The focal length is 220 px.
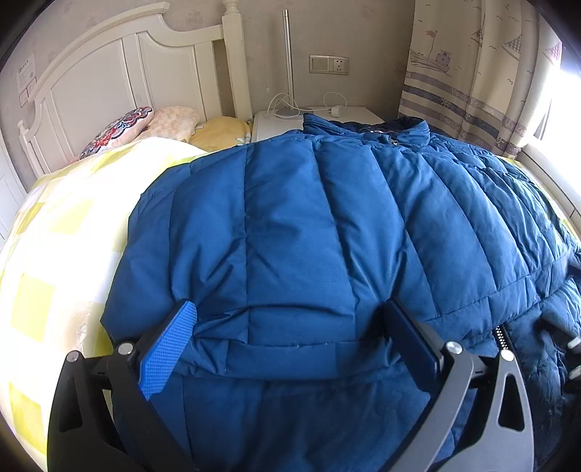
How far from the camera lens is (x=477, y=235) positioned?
117mm

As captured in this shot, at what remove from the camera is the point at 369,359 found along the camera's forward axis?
95 millimetres

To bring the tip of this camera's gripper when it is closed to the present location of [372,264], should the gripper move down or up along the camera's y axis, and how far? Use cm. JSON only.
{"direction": "up", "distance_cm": 2.1}

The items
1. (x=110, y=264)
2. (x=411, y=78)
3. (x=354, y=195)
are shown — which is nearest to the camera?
(x=354, y=195)

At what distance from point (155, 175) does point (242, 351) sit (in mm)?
260

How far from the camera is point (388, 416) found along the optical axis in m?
0.078

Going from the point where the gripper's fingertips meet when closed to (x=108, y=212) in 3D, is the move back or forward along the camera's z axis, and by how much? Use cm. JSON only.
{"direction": "forward", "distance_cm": 5.2}

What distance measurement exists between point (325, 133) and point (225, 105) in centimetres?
77.4

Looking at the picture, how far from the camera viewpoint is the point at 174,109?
72.2cm

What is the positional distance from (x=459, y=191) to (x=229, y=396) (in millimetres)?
211

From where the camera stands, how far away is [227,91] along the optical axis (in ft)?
2.518

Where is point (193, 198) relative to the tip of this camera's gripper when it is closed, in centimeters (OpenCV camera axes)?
(-6.3, -6.1, 0.6)

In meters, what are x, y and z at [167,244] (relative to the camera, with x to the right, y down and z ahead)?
(-0.074, 0.003, 0.122)

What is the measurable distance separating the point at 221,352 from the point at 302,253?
65 millimetres

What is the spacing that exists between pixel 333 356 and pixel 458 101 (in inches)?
34.88

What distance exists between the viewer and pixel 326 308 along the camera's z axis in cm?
10.3

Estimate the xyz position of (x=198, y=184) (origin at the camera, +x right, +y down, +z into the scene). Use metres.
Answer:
(-0.064, -0.038, 0.145)

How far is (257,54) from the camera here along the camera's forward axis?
0.683 meters

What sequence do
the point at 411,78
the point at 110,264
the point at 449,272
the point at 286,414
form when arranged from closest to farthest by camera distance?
the point at 286,414, the point at 449,272, the point at 110,264, the point at 411,78

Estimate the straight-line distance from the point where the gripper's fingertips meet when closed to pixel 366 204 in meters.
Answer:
0.074

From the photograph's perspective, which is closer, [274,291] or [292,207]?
[274,291]

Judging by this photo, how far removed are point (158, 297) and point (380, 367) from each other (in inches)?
4.81

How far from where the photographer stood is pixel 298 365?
0.309 feet

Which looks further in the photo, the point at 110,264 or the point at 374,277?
the point at 110,264

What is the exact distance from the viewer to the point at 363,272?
112mm

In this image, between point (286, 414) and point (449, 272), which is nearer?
point (286, 414)

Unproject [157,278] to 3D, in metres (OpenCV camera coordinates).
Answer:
(-0.075, 0.022, 0.110)
